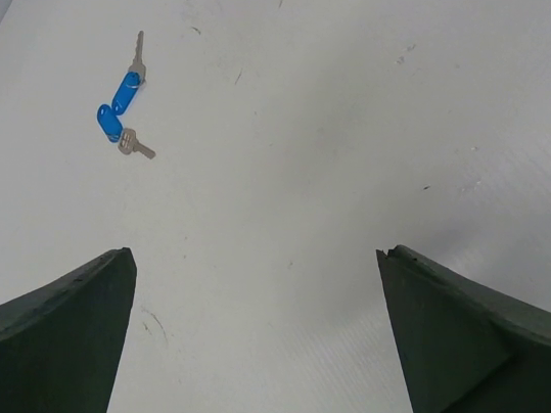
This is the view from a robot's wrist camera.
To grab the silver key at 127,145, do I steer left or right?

left

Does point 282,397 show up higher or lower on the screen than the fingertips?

lower

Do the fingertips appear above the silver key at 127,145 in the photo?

no

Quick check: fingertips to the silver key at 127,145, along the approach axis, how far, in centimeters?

24.4 cm

